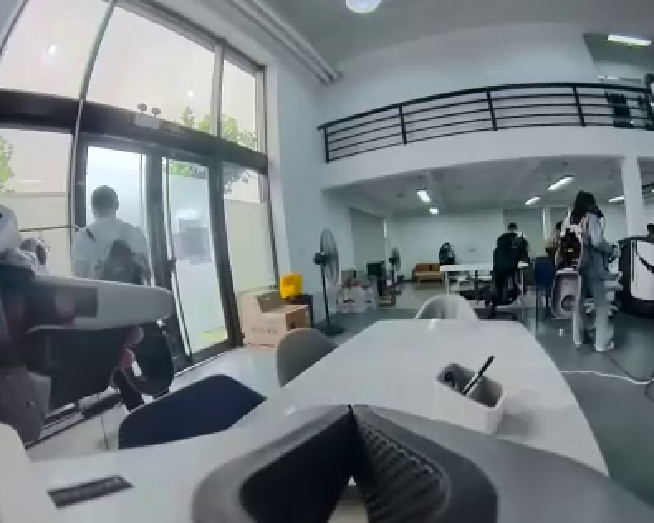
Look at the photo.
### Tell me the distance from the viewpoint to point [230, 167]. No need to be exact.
~3.25 m.

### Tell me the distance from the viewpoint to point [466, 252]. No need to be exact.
~6.49 m.

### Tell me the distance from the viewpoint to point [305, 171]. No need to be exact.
~4.15 m.

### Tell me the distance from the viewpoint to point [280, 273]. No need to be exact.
~3.77 m.

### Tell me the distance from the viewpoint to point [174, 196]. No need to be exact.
~2.51 m.

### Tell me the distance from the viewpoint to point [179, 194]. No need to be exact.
~2.57 m.

